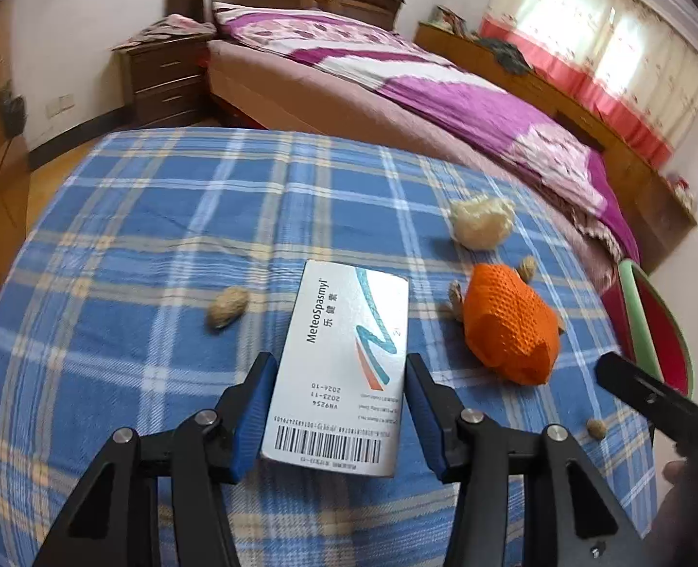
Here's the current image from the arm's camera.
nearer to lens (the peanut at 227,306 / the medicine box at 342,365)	medicine box
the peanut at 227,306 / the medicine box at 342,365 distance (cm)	6.9
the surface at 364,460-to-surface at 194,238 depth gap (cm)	8.1
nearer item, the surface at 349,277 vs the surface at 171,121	surface at 349,277
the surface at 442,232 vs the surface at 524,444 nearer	surface at 524,444
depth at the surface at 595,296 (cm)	26.7
